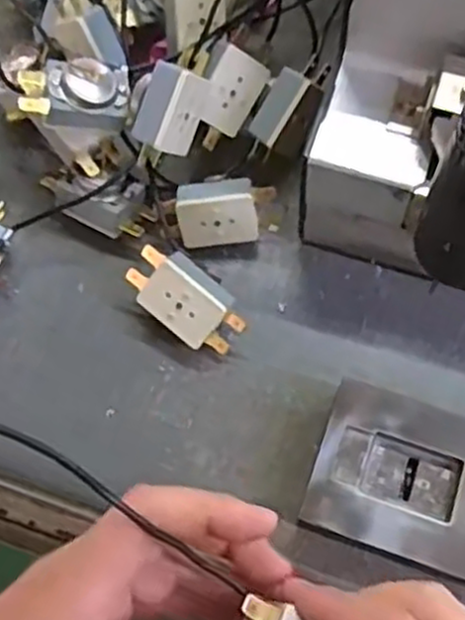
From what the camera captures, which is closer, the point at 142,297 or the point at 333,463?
the point at 333,463

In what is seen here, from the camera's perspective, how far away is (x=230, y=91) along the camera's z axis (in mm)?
364

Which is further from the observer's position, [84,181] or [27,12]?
[27,12]

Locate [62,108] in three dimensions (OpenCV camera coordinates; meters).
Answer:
(-0.079, -0.094, 0.346)

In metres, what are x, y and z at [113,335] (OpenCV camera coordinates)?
(-0.058, 0.012, 0.368)

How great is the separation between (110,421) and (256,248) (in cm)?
11.4

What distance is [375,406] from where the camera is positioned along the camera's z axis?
32.4cm

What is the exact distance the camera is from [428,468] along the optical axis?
32.3 cm

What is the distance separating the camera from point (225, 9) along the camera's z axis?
0.374 m

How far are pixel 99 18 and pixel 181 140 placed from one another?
85 millimetres

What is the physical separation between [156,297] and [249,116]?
4.18 inches

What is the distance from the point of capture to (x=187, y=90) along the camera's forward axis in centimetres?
34.1

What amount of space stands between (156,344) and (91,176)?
8.9cm

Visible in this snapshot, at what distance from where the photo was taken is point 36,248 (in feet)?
1.264

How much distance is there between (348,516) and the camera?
0.310 meters

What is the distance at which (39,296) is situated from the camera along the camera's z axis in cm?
37.9

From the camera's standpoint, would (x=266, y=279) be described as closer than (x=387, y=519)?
No

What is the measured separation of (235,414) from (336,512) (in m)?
0.069

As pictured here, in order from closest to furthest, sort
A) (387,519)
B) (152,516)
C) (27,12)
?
(152,516), (387,519), (27,12)

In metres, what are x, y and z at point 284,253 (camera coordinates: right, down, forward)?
(0.027, -0.030, 0.384)

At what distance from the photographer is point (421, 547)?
304 millimetres

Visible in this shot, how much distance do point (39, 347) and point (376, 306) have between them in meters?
0.168

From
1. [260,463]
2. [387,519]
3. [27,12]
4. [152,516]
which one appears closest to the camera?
[152,516]
